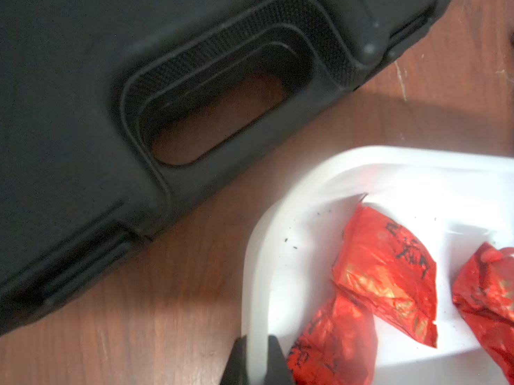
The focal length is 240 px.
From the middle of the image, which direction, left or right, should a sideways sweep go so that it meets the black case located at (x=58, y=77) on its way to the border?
left
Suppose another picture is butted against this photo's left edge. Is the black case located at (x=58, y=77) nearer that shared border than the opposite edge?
yes
